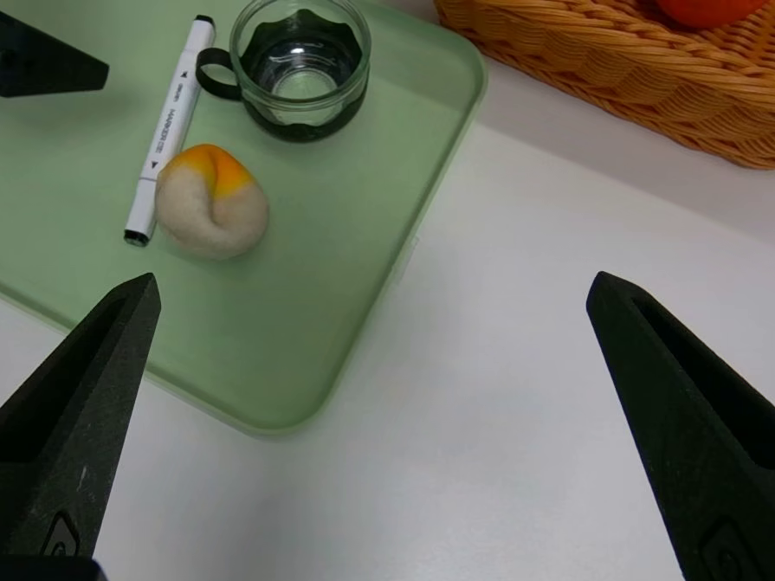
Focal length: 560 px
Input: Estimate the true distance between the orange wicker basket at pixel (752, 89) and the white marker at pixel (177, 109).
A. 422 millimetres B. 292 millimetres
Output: B. 292 millimetres
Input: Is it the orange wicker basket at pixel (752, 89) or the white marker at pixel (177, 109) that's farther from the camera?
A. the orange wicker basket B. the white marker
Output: B. the white marker
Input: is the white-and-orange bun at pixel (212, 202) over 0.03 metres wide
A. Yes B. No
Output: A. Yes
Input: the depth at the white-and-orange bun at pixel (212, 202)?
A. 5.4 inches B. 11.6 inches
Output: B. 11.6 inches
